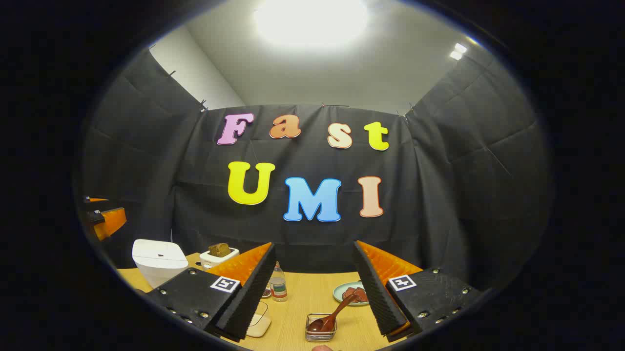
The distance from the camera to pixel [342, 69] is 181.5 centimeters.
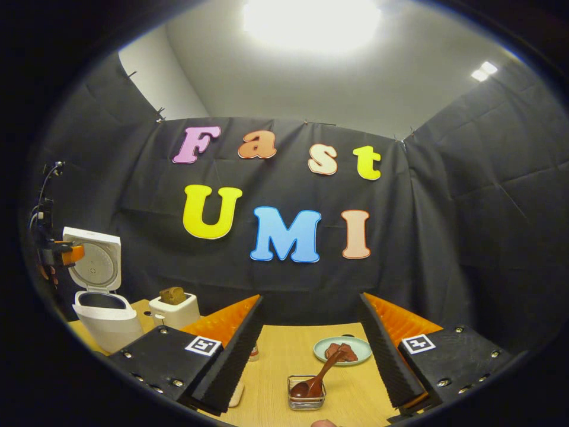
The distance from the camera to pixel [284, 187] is 106.5 centimeters.
